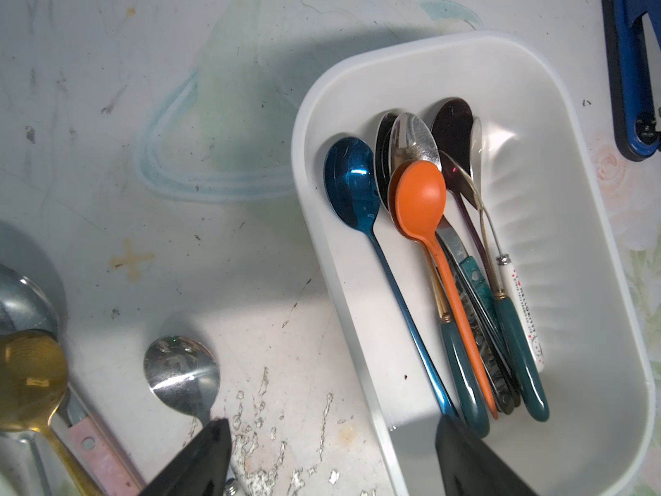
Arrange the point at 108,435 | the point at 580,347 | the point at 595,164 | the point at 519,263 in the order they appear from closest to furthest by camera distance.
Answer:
the point at 108,435
the point at 580,347
the point at 519,263
the point at 595,164

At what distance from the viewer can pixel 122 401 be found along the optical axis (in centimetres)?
16.0

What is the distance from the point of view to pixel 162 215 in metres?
0.17

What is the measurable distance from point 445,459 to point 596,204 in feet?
0.52

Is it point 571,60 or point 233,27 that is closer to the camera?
point 233,27

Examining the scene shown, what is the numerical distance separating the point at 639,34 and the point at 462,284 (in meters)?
0.26

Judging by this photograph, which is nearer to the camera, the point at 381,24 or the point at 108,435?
the point at 108,435

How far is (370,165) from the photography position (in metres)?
0.17

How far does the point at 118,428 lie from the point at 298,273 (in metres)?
0.13

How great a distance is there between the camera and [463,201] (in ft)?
0.69

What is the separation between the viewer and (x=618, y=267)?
0.506ft

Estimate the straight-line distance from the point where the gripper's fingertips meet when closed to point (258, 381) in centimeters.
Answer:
9.8

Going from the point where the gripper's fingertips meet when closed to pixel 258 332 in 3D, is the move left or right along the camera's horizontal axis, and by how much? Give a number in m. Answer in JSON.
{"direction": "left", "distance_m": 0.048}

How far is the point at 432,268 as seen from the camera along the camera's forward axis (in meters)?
0.19

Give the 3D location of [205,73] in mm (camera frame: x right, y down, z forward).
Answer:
(-80, -104, 185)

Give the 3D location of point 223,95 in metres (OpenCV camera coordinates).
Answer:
(-0.069, -0.092, 0.186)

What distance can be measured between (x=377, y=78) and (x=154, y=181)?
0.14 meters

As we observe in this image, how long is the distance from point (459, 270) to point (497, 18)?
0.20 meters

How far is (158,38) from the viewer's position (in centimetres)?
18.2

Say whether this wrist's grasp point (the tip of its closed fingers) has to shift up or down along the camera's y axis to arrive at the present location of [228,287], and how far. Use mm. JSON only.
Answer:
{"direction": "up", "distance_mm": 32}

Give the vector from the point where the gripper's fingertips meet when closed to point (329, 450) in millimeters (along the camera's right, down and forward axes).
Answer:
(-2, 72, 87)

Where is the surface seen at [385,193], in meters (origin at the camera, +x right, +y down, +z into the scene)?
(0.036, -0.032, 0.180)

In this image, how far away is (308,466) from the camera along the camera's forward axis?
0.18 m

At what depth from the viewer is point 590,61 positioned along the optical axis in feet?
0.82

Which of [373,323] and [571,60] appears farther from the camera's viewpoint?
[571,60]

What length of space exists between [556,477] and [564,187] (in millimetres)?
165

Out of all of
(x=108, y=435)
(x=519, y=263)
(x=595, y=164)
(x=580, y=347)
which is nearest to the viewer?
(x=108, y=435)
